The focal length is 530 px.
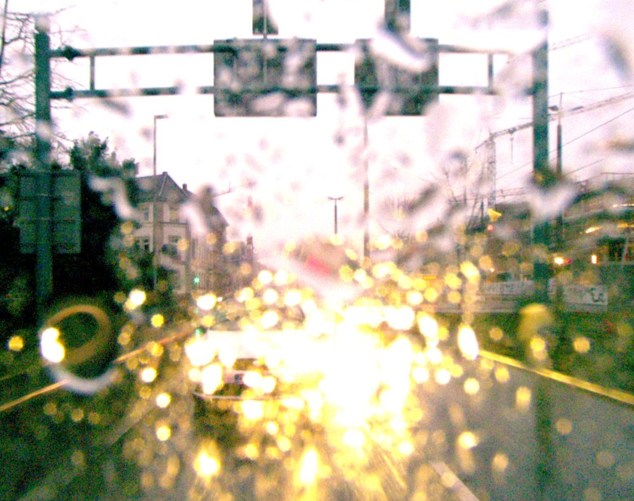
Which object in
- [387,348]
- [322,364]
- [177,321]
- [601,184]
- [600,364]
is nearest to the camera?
[322,364]

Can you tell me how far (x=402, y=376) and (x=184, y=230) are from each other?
55045 mm

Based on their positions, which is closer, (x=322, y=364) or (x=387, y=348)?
(x=322, y=364)

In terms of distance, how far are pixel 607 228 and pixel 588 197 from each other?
7.23 m

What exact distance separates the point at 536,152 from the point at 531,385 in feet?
18.7

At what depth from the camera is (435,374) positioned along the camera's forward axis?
9.91 metres

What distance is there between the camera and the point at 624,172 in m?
75.9

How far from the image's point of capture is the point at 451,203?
57.9 feet

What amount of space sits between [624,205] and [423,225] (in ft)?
202

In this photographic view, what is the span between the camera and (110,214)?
18.6m

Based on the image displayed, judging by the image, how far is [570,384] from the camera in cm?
822

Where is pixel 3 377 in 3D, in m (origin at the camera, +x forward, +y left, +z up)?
(8.32, 5.23, -2.10)

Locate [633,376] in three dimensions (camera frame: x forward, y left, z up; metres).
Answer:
(9.30, -5.37, -2.17)

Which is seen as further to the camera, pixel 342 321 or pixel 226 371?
pixel 342 321

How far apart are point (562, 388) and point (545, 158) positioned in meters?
5.70

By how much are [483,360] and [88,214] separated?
13.0m

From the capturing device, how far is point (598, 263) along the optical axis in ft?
256

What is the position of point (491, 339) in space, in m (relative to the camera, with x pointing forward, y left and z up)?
(15.47, -4.97, -2.60)

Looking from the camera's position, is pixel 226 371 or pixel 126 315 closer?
pixel 226 371

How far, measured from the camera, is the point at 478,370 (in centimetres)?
1026

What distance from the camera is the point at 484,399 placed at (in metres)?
7.66

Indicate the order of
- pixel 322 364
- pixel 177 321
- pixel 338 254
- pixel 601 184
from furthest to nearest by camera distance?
pixel 601 184, pixel 338 254, pixel 177 321, pixel 322 364

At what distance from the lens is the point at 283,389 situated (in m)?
6.27
